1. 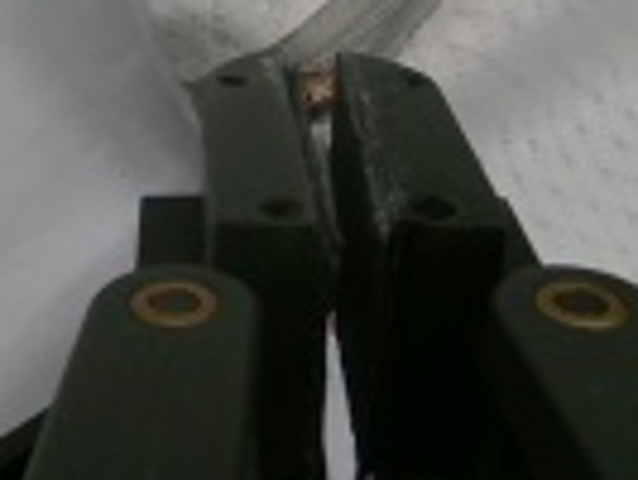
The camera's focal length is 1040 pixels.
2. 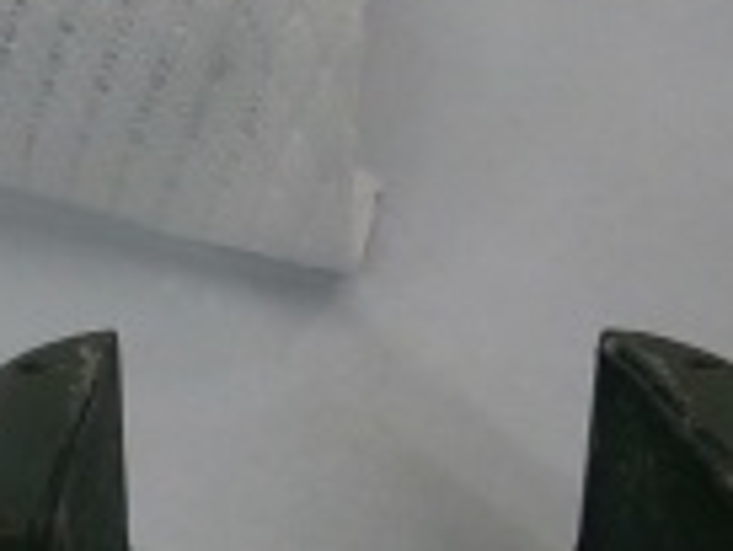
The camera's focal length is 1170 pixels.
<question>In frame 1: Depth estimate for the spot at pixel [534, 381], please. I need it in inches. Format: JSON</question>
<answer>{"estimate_in": 2.7}</answer>
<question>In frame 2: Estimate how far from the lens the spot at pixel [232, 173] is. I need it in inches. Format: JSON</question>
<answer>{"estimate_in": 5.7}</answer>
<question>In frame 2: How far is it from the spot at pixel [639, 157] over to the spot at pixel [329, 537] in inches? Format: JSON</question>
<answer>{"estimate_in": 2.6}</answer>
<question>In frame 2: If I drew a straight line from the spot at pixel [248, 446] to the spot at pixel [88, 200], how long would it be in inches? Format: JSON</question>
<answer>{"estimate_in": 1.5}</answer>
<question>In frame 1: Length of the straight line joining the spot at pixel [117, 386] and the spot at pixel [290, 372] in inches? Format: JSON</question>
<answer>{"estimate_in": 0.8}</answer>
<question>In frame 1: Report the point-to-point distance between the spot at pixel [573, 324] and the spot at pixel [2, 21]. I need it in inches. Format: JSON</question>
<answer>{"estimate_in": 3.2}</answer>
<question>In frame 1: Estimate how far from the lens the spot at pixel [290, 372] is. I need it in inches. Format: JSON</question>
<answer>{"estimate_in": 3.2}</answer>
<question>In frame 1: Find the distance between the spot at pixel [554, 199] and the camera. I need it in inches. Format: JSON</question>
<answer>{"estimate_in": 6.6}</answer>
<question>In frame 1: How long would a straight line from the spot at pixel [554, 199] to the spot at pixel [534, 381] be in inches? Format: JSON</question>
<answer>{"estimate_in": 4.1}</answer>
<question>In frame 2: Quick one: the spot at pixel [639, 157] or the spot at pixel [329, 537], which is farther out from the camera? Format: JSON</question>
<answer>{"estimate": "spot at pixel [639, 157]"}</answer>
